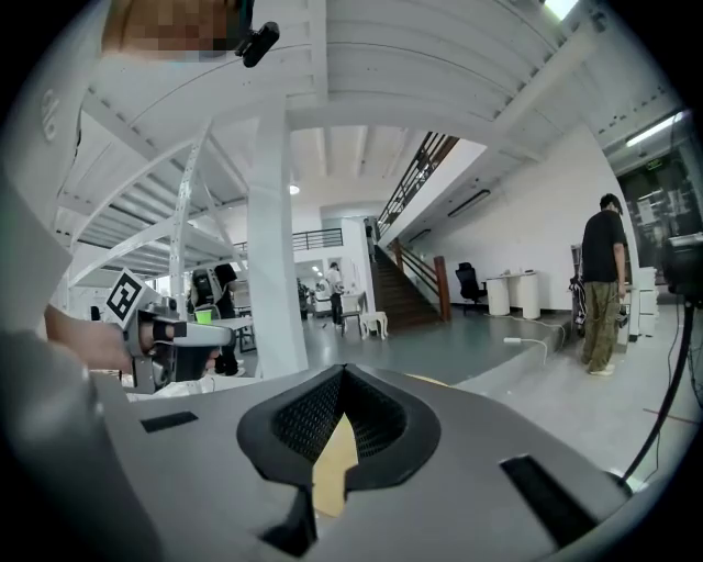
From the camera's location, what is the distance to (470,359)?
1358 millimetres

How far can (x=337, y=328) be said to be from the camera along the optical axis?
379.5cm

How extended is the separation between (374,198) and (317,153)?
3043 mm

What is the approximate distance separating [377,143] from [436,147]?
361.0cm

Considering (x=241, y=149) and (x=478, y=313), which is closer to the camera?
(x=478, y=313)

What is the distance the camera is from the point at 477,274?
11.292 ft

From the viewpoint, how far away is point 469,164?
1770 mm

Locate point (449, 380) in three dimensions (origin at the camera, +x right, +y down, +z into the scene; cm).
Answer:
(82.4, 81.6, 111.8)

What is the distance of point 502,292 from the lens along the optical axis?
97.09 inches

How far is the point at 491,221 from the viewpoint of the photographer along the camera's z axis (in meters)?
2.786

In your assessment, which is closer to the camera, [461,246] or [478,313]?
[478,313]

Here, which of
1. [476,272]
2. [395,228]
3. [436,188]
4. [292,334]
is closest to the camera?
[292,334]

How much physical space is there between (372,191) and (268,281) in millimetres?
7489

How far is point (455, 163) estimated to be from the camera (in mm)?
2019

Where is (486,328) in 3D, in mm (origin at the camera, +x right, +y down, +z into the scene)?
(2089, 731, 2059)

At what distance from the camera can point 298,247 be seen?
6721mm

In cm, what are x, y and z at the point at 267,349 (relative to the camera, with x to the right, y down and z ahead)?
(-46.5, 39.1, 84.8)

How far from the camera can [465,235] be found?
3640 millimetres

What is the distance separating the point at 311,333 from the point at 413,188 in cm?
447.5

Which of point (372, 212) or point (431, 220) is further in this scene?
point (372, 212)

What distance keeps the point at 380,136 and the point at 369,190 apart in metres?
2.454

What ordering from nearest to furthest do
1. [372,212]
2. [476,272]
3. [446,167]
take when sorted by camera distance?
1. [446,167]
2. [476,272]
3. [372,212]

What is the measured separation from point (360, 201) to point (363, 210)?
45.1cm
